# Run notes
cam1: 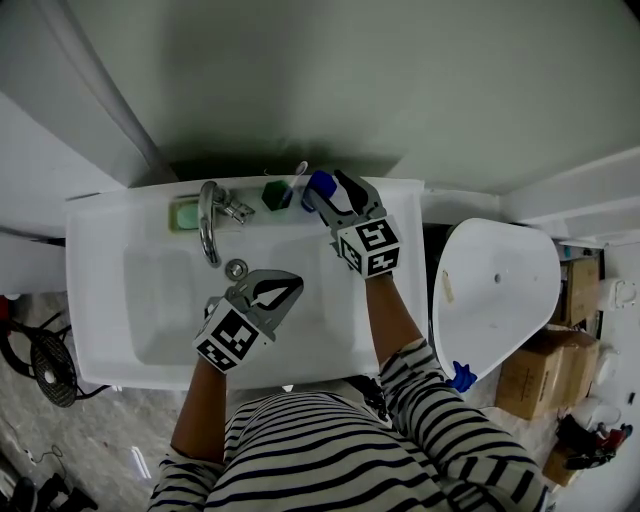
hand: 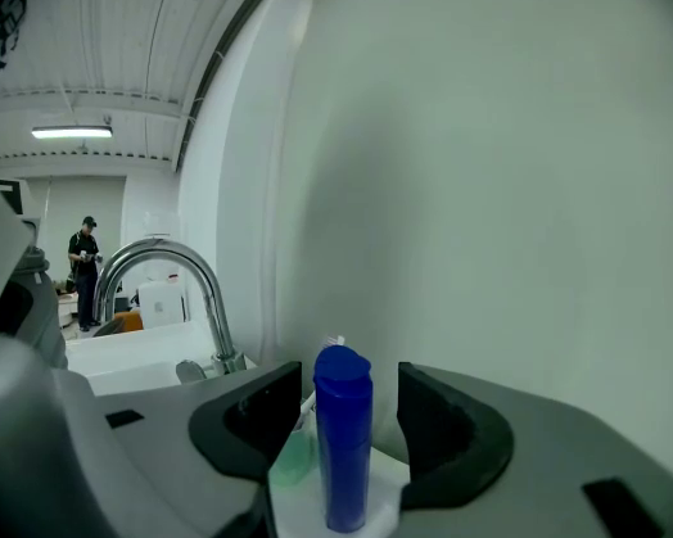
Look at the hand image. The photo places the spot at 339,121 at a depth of 0.35 meters.
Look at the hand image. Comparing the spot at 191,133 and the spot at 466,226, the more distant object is the spot at 191,133.
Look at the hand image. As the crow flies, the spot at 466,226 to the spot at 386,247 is 0.12 meters.
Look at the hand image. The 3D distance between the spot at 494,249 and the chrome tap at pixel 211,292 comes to 0.35 meters.
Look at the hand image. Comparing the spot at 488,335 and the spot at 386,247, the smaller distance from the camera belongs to the spot at 488,335.
